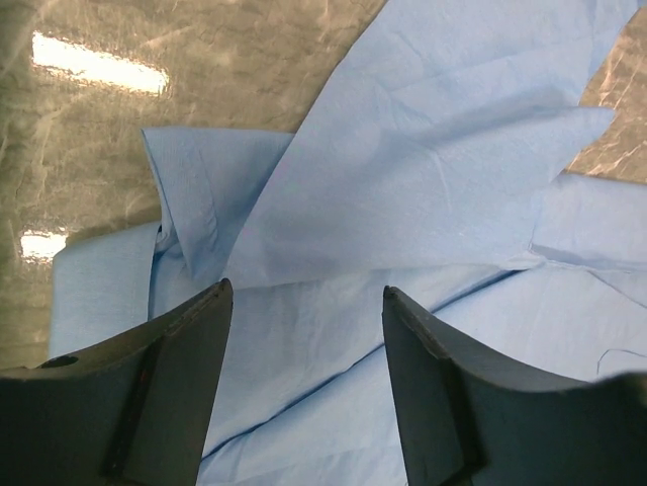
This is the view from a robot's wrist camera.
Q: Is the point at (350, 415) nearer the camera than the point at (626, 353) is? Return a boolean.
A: True
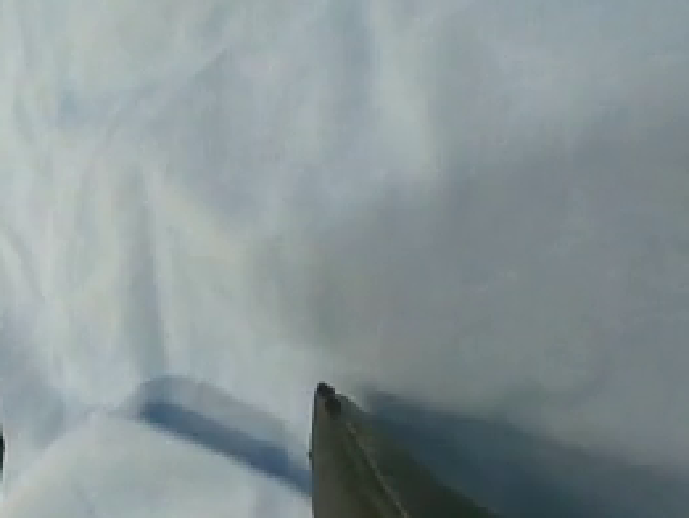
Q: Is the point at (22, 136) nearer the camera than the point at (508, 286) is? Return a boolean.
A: False
